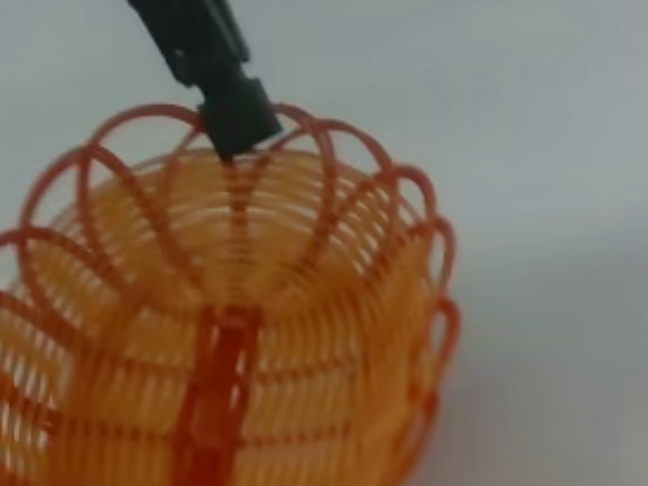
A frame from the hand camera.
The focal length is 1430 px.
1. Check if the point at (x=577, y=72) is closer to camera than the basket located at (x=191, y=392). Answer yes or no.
No.
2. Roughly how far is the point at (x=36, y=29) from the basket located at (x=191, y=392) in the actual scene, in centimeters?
Around 33.7 centimeters, point to point.
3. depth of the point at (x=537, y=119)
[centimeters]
Depth: 57.5 centimeters.
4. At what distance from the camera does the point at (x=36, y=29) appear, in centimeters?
Close to 69.9 centimeters.
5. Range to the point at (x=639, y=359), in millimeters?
Estimated at 444 millimeters.
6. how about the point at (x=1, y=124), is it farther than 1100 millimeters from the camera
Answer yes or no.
No.
